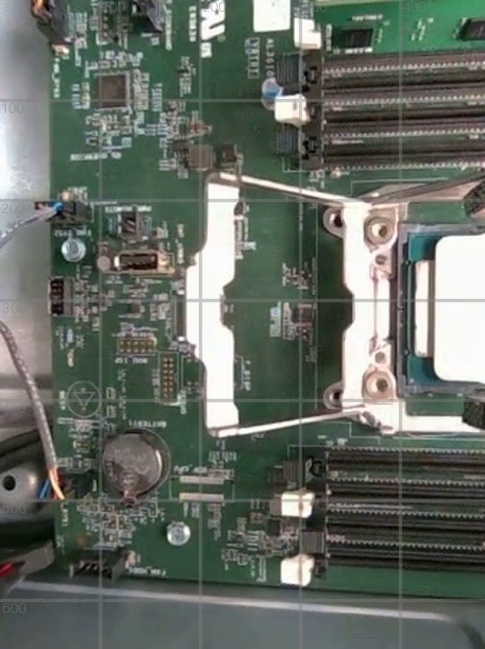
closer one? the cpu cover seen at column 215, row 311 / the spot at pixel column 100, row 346 cpu cover seen at column 215, row 311
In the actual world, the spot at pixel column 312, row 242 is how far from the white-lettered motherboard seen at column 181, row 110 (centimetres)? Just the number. 6.0
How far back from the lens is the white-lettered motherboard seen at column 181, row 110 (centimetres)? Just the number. 18.6
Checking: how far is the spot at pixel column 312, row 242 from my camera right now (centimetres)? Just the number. 18.1
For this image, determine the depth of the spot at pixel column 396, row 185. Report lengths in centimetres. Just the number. 17.5
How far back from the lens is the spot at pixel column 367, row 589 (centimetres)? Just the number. 17.7
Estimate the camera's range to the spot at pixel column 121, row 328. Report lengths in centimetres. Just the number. 19.0
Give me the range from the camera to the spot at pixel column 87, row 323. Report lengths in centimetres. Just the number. 19.2
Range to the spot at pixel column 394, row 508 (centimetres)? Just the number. 17.5
